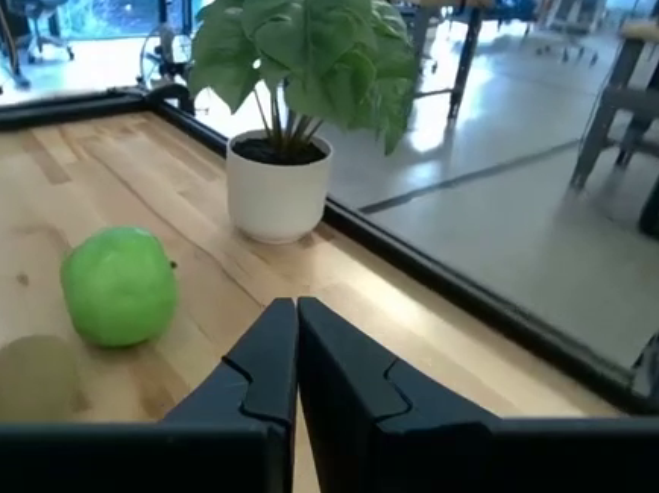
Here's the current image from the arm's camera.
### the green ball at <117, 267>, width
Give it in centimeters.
6.7 centimeters.

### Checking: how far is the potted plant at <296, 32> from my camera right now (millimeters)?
319 millimeters.

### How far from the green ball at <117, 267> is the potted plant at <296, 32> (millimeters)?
188 millimeters.

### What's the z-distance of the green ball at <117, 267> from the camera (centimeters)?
30.3 centimeters.

